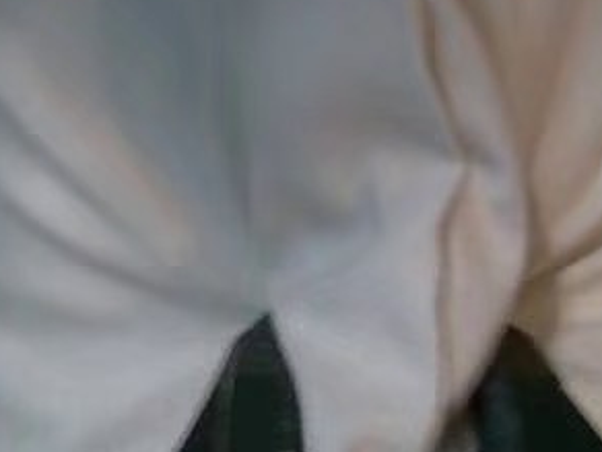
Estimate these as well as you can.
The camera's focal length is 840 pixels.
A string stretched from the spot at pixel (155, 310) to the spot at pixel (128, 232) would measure 1.2 cm.
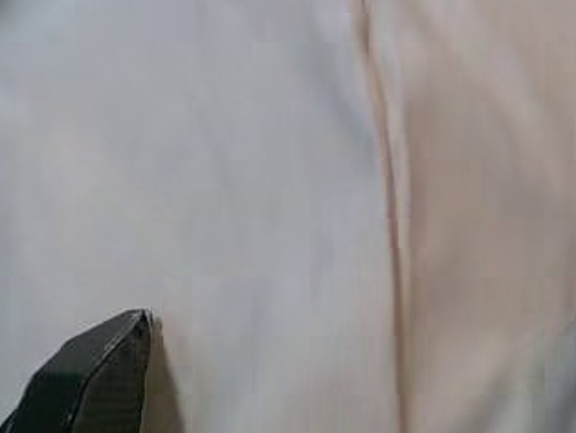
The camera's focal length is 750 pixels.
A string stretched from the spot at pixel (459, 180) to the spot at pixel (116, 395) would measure 5.5 cm.
